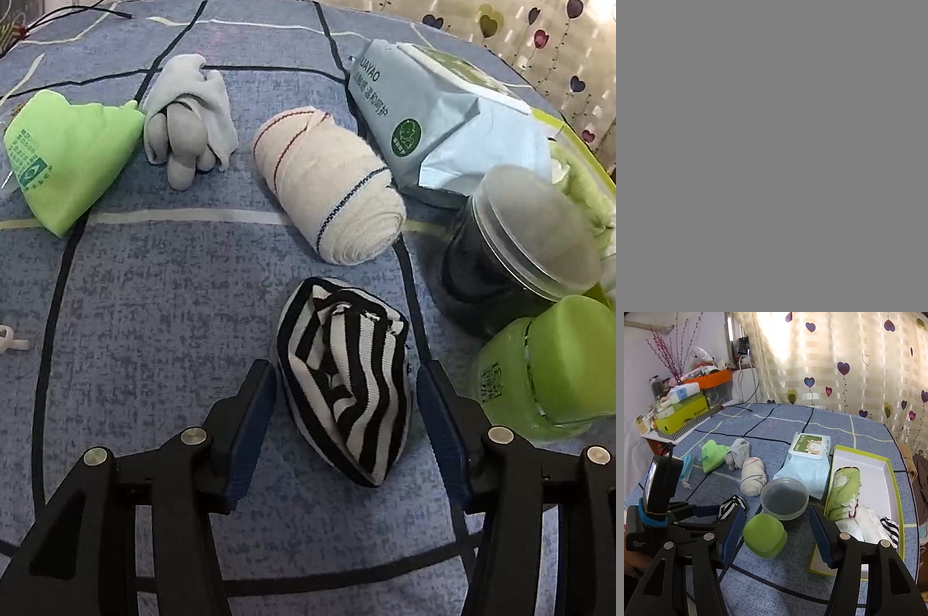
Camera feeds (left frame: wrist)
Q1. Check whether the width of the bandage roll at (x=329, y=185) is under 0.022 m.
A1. No

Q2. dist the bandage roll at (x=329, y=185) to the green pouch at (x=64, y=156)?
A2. The bandage roll at (x=329, y=185) and the green pouch at (x=64, y=156) sit about 0.150 m from each other.

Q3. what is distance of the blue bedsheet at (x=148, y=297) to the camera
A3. The distance from the camera to the blue bedsheet at (x=148, y=297) is 0.127 m.

